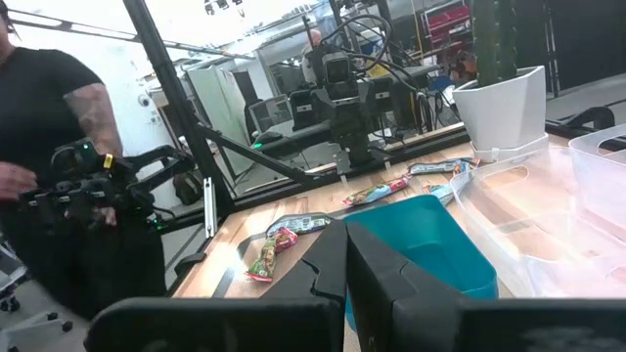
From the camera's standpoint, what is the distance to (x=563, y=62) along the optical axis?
3386mm

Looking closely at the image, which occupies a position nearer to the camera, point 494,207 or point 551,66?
point 494,207

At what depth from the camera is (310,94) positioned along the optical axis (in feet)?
1.863

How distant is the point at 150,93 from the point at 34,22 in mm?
1144

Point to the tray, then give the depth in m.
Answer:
[421,245], 0.418 m

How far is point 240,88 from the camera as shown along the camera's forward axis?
405.5 centimetres

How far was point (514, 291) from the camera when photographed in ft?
1.005

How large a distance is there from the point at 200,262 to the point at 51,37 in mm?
3878

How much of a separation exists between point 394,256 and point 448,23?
3.937 meters

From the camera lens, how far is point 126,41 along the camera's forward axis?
3723 mm

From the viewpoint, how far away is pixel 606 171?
0.324 metres

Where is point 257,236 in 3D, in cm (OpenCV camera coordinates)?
(-11.3, 11.6, 63.2)

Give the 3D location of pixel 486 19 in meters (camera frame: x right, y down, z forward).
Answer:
(0.280, -0.259, 0.511)

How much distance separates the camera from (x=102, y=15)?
3556 mm

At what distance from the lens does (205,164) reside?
781 millimetres

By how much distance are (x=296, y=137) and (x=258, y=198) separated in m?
0.460

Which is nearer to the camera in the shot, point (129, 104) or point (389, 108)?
point (389, 108)

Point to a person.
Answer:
(44, 103)

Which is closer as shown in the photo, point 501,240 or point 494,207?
point 501,240
